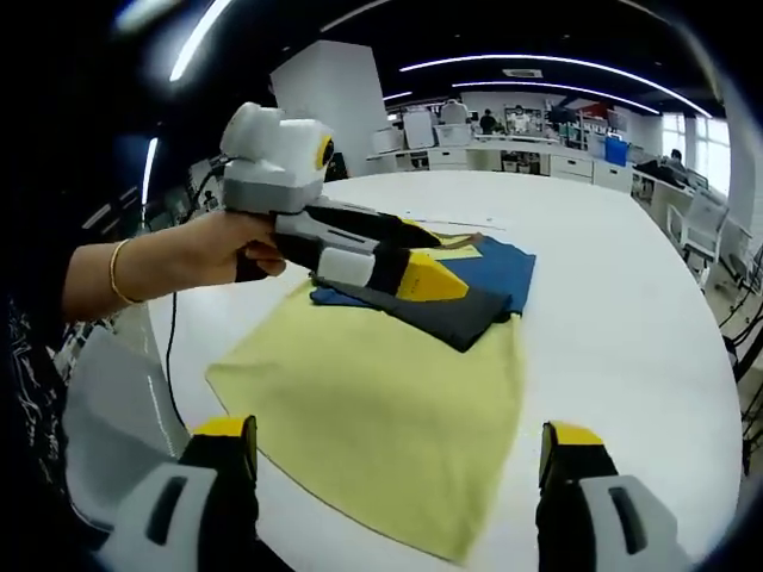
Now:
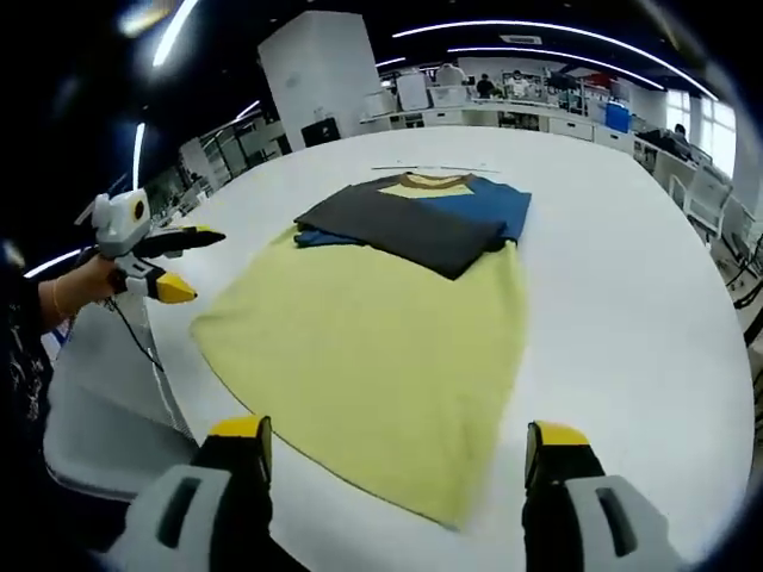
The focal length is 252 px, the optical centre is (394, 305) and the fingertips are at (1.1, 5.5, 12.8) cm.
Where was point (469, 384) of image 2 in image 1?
[474, 450]
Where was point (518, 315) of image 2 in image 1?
[520, 385]
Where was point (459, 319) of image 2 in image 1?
[467, 392]
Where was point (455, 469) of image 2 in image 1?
[458, 518]
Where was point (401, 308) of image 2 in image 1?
[414, 378]
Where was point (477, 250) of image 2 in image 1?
[485, 323]
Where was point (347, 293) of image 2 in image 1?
[363, 361]
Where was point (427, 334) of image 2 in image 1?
[438, 405]
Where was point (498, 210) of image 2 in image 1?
[505, 277]
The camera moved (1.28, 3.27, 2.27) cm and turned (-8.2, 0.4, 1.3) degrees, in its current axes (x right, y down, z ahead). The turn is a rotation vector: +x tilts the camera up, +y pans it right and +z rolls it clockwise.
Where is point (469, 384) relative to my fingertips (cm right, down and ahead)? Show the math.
Same point in image 1: (474, 450)
Lens distortion: too large to triangulate
Estimated depth ≈ 15.1 cm
Right of the camera ≈ 4.8 cm
Down from the camera ≈ 5.1 cm
Offset = (right, down, depth) − fingertips = (4.8, 5.1, 15.1) − (1.1, 5.5, 12.8) = (3.7, -0.4, 2.3) cm
Between the fingers? no
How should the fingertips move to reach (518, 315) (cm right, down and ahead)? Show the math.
Same point in image 1: (520, 385)
Lens distortion: too large to triangulate
Estimated depth ≈ 17.7 cm
Right of the camera ≈ 9.5 cm
Down from the camera ≈ 0.7 cm
Offset = (right, down, depth) − fingertips = (9.5, 0.7, 17.7) − (1.1, 5.5, 12.8) = (8.4, -4.8, 4.9) cm
Between the fingers? no
